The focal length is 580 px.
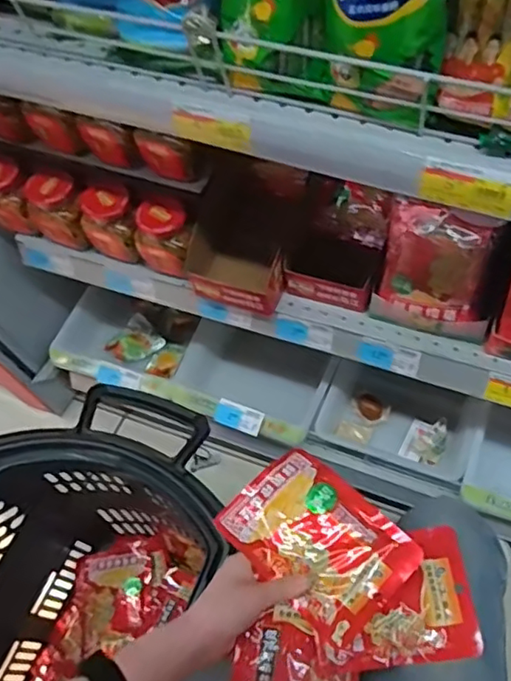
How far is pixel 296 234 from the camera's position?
873 mm

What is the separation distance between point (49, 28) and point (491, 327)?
1.887 feet

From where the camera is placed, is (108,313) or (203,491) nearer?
(203,491)

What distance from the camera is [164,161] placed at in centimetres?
75.6

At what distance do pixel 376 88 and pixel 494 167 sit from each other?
0.12 meters

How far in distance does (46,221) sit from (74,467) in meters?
0.34

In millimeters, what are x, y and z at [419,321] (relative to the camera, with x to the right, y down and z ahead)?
(207, -23, 721)

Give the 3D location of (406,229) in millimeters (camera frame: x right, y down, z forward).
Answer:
(177, -126, 672)

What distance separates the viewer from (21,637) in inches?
35.15

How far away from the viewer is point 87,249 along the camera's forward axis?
0.89 metres

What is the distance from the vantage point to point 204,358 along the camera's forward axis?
1.07m

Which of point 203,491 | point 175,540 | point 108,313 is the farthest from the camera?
point 108,313

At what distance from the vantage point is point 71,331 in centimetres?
110.6

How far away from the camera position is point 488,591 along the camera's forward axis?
0.52 meters

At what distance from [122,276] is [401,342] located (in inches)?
16.21

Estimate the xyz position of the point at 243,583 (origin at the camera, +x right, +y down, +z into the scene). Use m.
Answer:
(-0.010, 0.207, 0.482)

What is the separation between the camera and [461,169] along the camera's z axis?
19.09 inches

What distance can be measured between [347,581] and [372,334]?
36.0cm

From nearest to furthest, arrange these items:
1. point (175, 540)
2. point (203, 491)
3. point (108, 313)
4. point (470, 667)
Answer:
1. point (470, 667)
2. point (203, 491)
3. point (175, 540)
4. point (108, 313)

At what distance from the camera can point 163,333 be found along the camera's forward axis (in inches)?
44.77

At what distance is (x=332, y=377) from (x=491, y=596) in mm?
506

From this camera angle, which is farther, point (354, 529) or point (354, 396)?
point (354, 396)

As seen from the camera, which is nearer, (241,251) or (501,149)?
(501,149)
